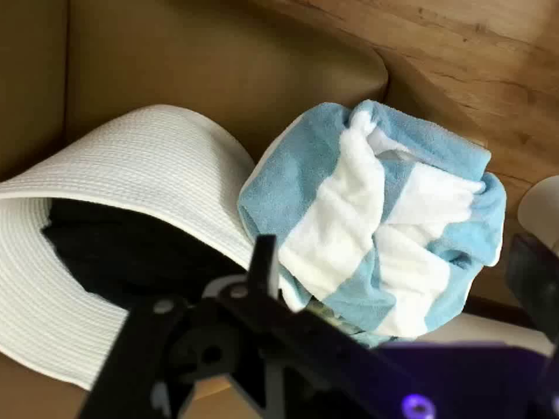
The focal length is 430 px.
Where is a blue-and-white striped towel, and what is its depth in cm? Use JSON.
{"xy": [376, 198], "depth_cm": 53.8}
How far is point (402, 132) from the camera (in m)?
0.58
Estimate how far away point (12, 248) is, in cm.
65.2
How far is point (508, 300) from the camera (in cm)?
166.6
